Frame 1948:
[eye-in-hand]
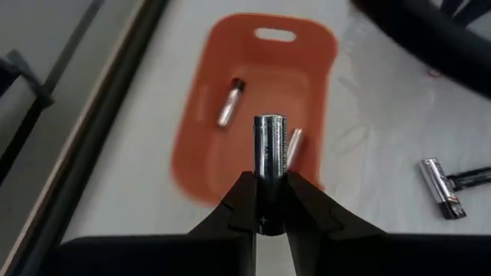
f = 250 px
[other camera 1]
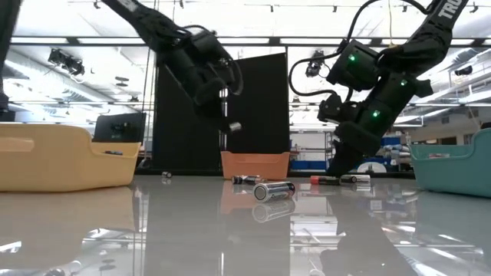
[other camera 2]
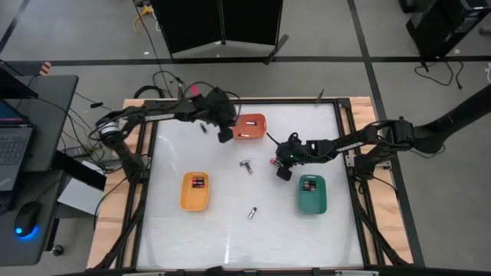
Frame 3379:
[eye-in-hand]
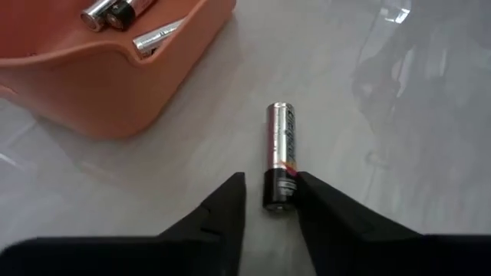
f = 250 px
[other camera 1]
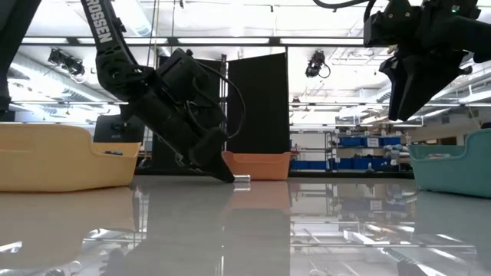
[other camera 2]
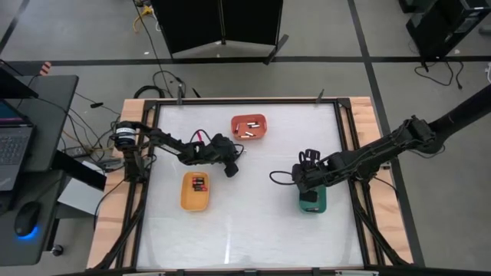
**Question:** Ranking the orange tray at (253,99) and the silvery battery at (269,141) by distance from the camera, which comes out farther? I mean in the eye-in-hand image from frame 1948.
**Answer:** The orange tray, it's more distant.

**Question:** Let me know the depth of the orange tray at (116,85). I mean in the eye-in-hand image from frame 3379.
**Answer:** Roughly 9.4 cm.

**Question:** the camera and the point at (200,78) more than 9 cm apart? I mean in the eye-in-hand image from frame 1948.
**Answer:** yes

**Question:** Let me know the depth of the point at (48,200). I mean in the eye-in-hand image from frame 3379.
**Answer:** I'd say 10.8 cm.

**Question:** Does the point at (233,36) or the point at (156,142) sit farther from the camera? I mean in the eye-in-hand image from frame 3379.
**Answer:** The point at (233,36) is further.

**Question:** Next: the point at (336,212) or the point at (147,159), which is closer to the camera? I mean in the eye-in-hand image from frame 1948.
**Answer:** Pretty sure it's the point at (336,212).

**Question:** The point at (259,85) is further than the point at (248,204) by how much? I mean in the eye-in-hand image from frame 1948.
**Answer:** About 17.3 cm further away.

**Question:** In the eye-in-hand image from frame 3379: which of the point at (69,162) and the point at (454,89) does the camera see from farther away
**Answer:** The point at (454,89) is more distant.

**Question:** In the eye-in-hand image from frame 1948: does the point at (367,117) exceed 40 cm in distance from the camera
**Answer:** no

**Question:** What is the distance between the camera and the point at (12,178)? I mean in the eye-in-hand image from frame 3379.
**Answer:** Maybe 11.3 cm.

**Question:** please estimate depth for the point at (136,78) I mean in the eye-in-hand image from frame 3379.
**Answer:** It's 9.9 cm away.

